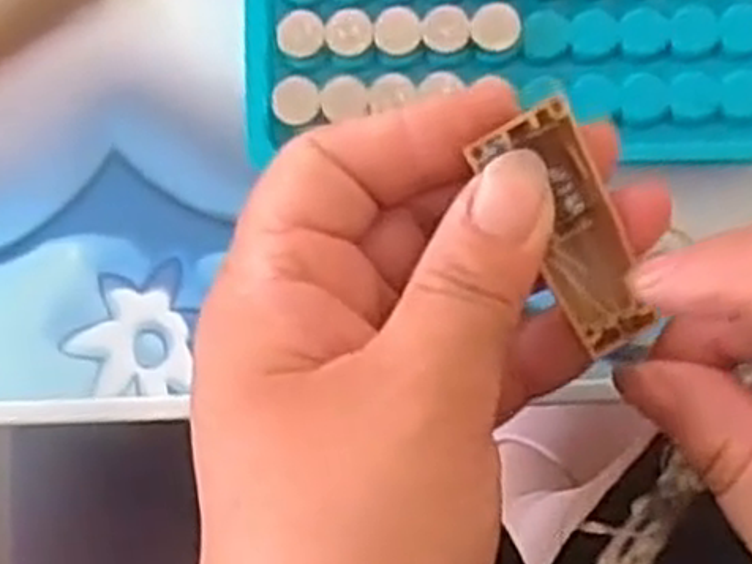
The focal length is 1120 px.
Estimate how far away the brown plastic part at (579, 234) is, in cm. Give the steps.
Endpoints: (511, 120), (644, 335)
Actual size ~ 5.0 cm
Size in the image = sqrt((644 - 511)**2 + (335 - 120)**2) = 253 px
Distance from the camera = focal length * actual size / size in the image = 1120 * 5.0 / 253 = 22.1 cm
